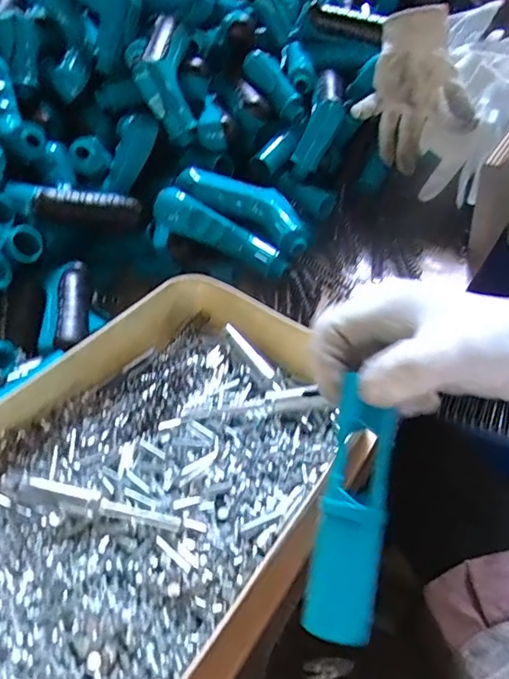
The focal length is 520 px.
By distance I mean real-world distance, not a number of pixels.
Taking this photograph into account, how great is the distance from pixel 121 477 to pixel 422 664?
0.608 metres

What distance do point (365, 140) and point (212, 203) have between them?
0.617ft

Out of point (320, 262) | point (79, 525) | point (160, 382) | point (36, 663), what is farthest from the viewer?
point (320, 262)

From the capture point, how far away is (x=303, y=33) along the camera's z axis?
625 millimetres

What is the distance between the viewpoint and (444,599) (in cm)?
47.3

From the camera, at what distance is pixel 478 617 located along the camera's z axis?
445mm

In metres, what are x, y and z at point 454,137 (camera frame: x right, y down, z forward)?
(0.215, -0.216, 0.536)

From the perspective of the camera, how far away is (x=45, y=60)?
1.995 ft

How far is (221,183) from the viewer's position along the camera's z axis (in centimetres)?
54.0

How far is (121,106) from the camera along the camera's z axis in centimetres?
58.2

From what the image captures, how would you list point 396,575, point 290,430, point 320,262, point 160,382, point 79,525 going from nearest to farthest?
point 79,525, point 290,430, point 160,382, point 320,262, point 396,575

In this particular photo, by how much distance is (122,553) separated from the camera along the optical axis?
32.3 centimetres

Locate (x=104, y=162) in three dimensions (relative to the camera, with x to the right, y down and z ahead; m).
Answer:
(-0.152, -0.182, 0.553)

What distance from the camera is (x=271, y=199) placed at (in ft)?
1.792

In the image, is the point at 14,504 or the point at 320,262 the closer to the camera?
the point at 14,504

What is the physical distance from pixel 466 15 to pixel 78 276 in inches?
21.05

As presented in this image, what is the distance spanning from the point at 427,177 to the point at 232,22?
0.290 meters

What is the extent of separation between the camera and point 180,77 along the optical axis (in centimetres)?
58.1

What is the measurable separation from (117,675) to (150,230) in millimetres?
395

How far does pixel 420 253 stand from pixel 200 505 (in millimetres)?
352

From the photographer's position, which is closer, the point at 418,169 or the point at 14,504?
the point at 14,504

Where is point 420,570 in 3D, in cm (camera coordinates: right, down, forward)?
(23.0, 31.6, 69.6)
